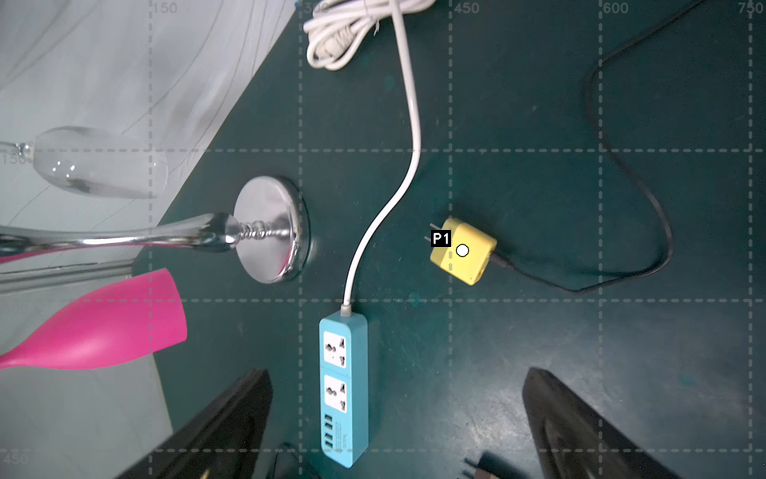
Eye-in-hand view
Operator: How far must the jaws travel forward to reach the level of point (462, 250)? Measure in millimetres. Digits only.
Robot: 142
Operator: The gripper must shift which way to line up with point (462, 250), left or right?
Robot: right
